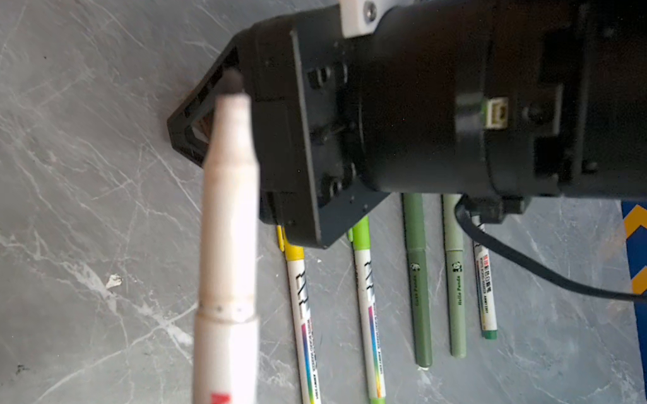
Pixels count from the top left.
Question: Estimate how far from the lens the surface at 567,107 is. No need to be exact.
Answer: Approximately 12 cm.

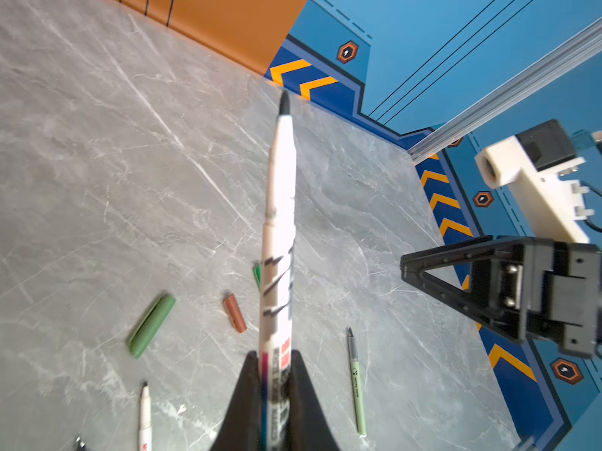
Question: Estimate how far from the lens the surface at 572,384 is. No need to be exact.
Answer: Approximately 60 cm.

